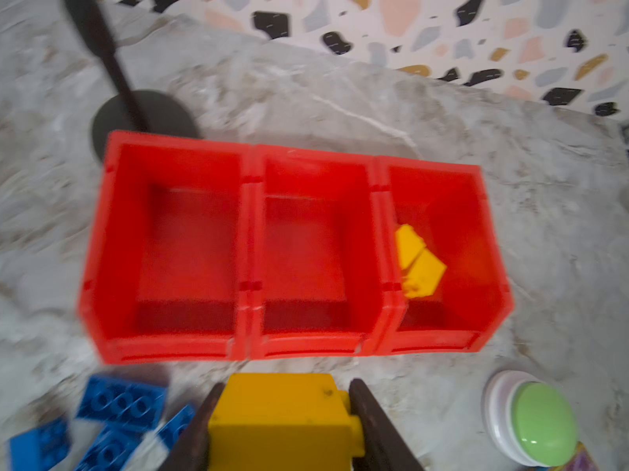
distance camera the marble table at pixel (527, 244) The depth is 39.7 cm.
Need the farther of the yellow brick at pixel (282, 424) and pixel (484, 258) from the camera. My answer is pixel (484, 258).
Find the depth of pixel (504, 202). 41.0 cm, roughly.
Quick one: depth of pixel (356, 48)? I'd estimate 43.3 cm.
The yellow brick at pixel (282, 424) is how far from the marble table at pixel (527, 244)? Close to 44.5 cm.
